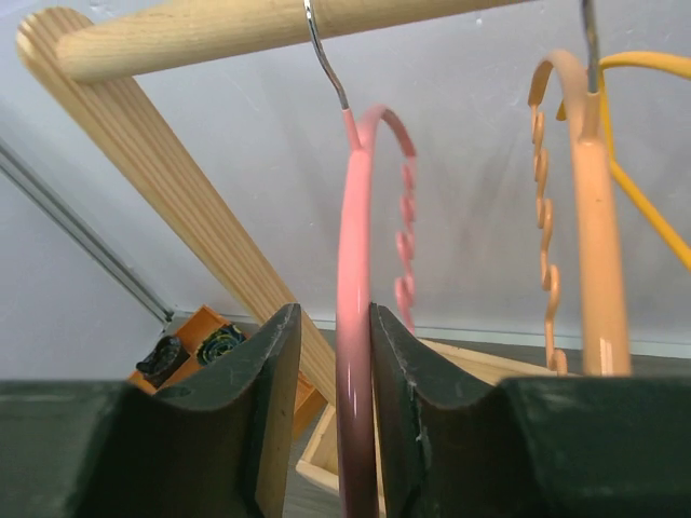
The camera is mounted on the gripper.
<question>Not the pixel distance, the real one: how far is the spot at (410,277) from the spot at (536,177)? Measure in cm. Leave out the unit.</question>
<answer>22.9</answer>
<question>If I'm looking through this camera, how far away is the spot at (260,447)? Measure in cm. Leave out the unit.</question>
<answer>7.6</answer>
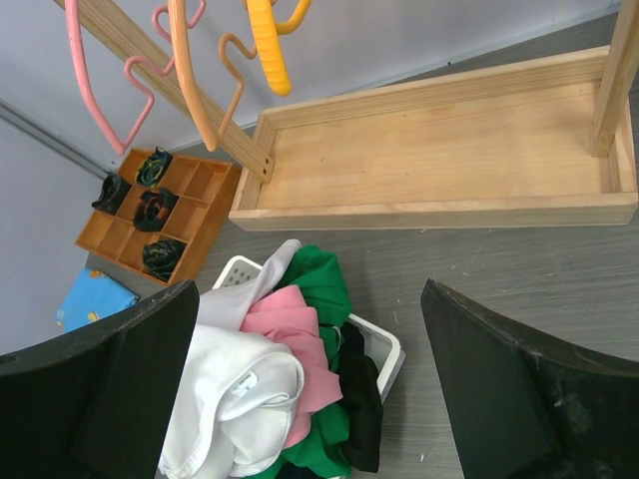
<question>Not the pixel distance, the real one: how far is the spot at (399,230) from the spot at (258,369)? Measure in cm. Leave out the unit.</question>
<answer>34.0</answer>
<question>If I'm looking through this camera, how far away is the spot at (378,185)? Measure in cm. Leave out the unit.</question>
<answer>63.1</answer>
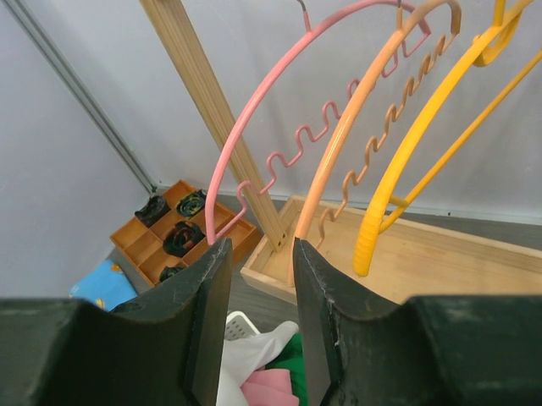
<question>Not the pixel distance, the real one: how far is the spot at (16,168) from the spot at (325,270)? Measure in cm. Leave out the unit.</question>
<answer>89.7</answer>
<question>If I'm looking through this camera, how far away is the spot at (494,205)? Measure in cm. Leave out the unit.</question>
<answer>68.7</answer>
